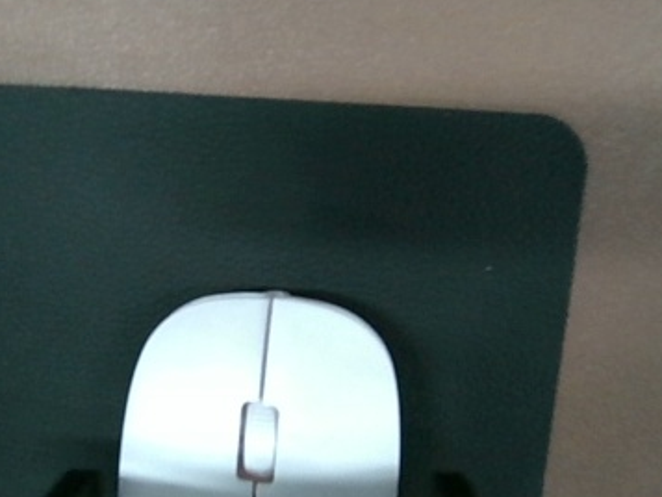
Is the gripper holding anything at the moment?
It doesn't appear to be gripping anything, though the bottom of the view is cut off.

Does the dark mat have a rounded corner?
Yes, the corner in view is rounded.

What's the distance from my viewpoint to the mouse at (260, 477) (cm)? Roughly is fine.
15 cm

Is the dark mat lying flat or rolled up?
Lying flat

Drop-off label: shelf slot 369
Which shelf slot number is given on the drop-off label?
The label gives shelf slot 369.

